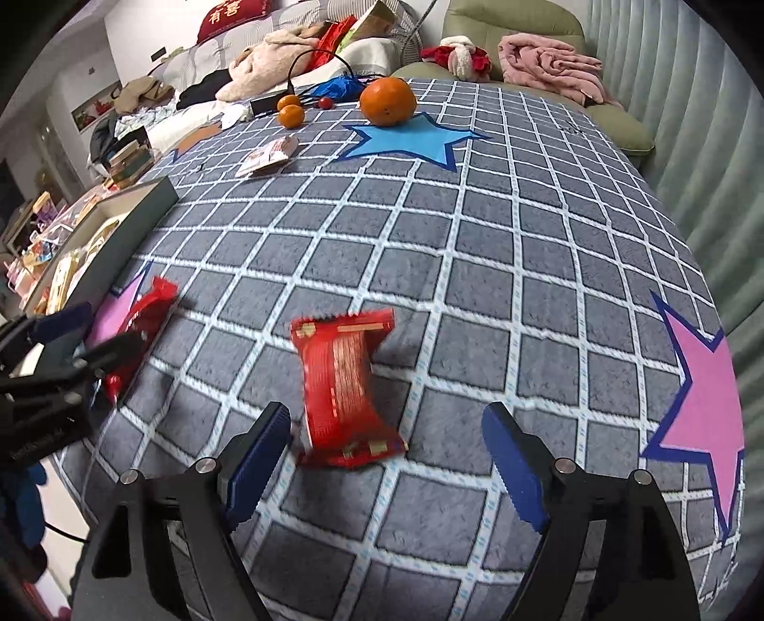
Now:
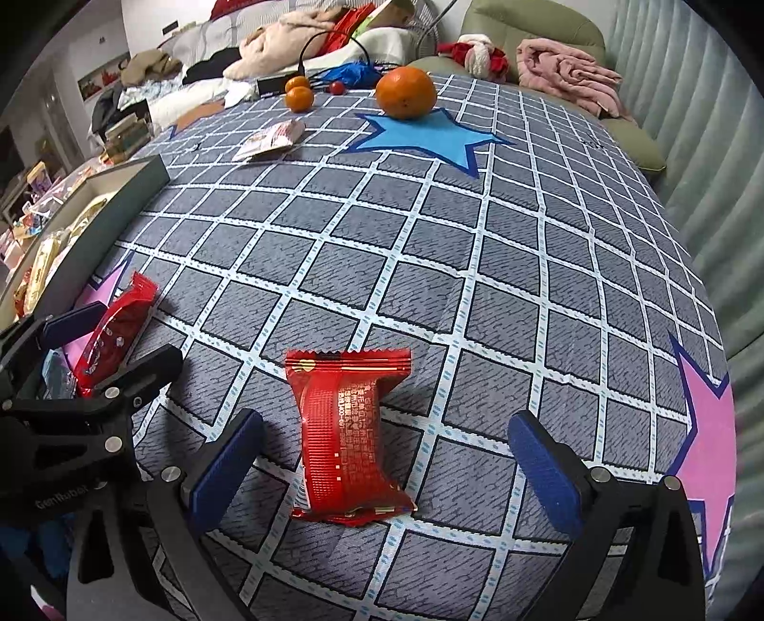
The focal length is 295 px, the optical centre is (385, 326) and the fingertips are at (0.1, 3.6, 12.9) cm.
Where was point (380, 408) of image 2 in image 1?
[372, 363]
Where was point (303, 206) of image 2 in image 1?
[301, 210]
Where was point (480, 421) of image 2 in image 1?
[463, 372]
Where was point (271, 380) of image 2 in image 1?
[280, 352]
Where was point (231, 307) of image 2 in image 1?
[243, 297]
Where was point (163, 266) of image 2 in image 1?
[180, 271]
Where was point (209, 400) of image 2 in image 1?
[226, 373]
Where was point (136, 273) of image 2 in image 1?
[156, 278]
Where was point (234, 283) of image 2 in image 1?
[245, 279]
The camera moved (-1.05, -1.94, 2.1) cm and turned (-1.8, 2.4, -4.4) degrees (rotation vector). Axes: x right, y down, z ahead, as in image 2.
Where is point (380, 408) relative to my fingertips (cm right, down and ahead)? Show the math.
Same point in image 1: (372, 363)
Lens distortion: small
With the camera's turn undone = (372, 363) rotated by (1.8, -2.4, 4.4) degrees = (357, 352)
Parallax in y = 352 - 408 = -56 px
Pixels from centre = 352 - 326 = 26 px
Depth = (focal length * move down - pixels from centre * move ahead) / parallax = (295 * (-1.94) - 26 * 2.1) / (-56) = (-572.3 - 54.6) / (-56) = -626.9 / (-56) = 11.2 cm
Right of the camera = (x - centre x) * depth / focal length = (380 - 385) * 11.2 / 295 = -0.2 cm
Down from the camera = (y - centre y) * depth / focal length = (408 - 326) * 11.2 / 295 = 3.1 cm
From the fingertips = (right, down, depth) - fingertips = (-0.2, 3.1, 11.2) - (0.1, 3.6, 12.9) = (-0.3, -0.5, -1.7) cm
Between the fingers? yes
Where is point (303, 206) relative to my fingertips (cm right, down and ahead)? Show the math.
Same point in image 1: (301, 210)
Lens distortion: too large to triangulate
Depth ≈ 17.7 cm
Right of the camera ≈ -5.3 cm
Down from the camera ≈ -7.9 cm
From the fingertips = (right, down, depth) - fingertips = (-5.3, -7.9, 17.7) - (0.1, 3.6, 12.9) = (-5.4, -11.5, 4.8) cm
Between the fingers? no
